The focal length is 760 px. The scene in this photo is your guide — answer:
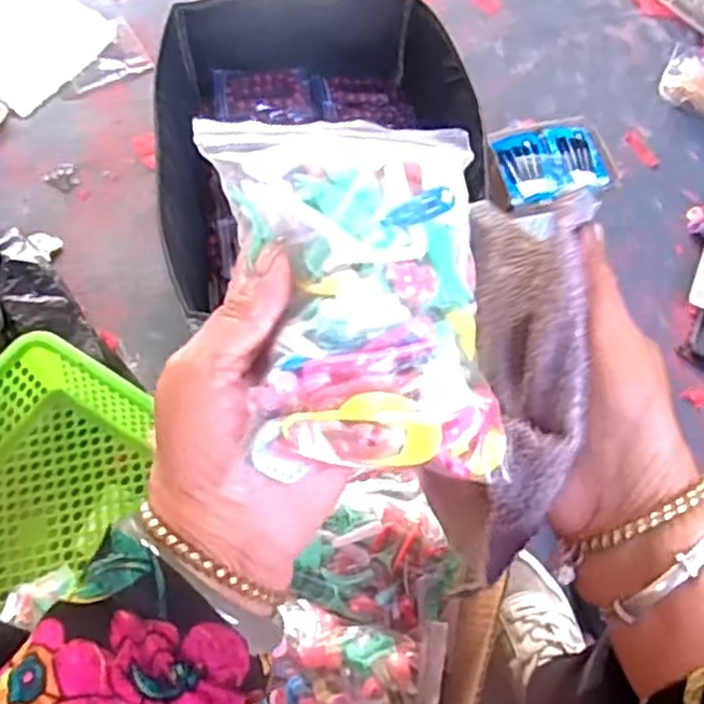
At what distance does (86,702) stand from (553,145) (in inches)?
31.58

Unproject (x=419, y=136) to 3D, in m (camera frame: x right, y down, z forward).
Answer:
(0.029, -0.094, 0.331)

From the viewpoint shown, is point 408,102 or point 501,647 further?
point 408,102

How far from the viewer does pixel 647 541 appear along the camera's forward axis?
0.281 metres

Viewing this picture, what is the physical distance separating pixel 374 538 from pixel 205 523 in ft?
0.843

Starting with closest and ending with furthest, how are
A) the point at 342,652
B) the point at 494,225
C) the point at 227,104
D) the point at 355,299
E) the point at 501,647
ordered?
the point at 355,299 → the point at 494,225 → the point at 342,652 → the point at 501,647 → the point at 227,104

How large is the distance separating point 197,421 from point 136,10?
1.039m

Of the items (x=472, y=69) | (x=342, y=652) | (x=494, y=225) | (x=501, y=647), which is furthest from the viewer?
(x=472, y=69)

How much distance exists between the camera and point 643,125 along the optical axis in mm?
1082

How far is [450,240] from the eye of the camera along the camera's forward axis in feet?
0.941

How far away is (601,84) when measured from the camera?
112.4 centimetres

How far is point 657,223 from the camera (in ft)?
3.276

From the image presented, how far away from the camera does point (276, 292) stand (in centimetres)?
27.7

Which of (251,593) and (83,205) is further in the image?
(83,205)

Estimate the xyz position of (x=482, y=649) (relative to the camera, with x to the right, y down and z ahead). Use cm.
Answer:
(8.9, 20.2, 51.9)

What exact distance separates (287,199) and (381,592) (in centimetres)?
31.1

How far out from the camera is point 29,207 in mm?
968

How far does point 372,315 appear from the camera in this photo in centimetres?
26.7

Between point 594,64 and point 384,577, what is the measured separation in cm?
92.5

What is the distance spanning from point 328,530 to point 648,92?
90.1 cm

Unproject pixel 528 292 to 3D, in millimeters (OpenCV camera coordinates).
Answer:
(75, -25, 324)

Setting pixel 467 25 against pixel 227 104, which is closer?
pixel 227 104

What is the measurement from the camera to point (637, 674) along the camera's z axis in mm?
288
